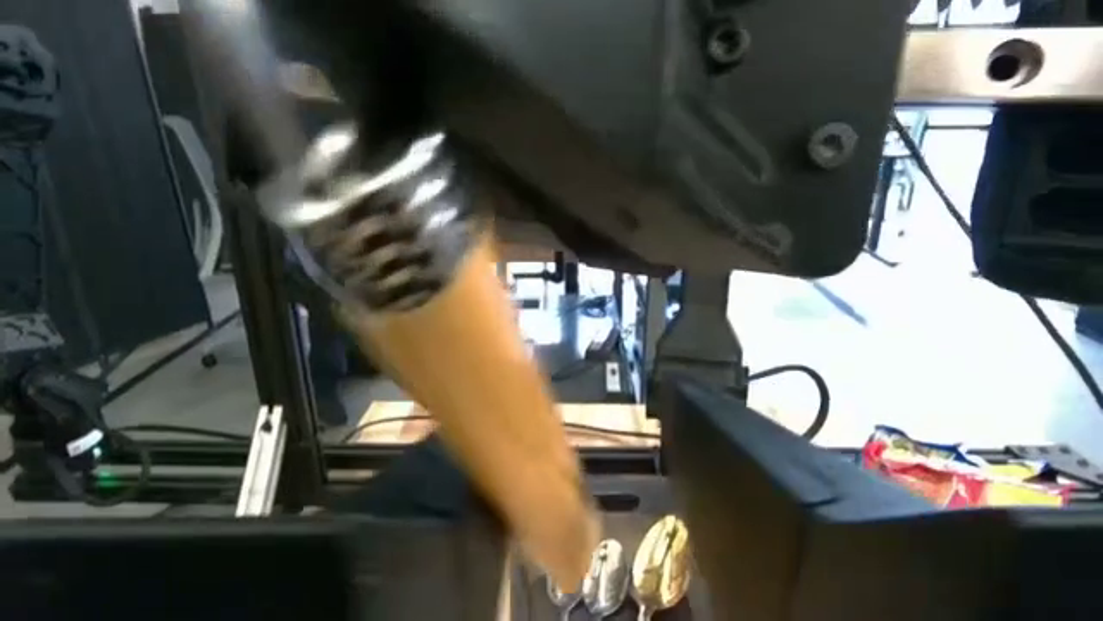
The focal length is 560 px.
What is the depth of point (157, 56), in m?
2.610
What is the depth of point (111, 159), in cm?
255.6
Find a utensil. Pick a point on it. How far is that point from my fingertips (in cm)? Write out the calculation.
Where the fingertips would meet: pixel (603, 403), depth ≈ 10.9 cm
Utensil: pixel (660, 566), depth ≈ 38.5 cm
Ahead = object depth - fingertip depth = 38.5 - 10.9 = 27.6 cm
Right of the fingertips ≈ 6.7 cm
Down from the fingertips ≈ 16.0 cm
Distance = sqrt(ahead^2 + right^2 + down^2) = sqrt(27.6^2 + 6.7^2 + 16.0^2) = 32.6 cm
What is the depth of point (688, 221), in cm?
6.1
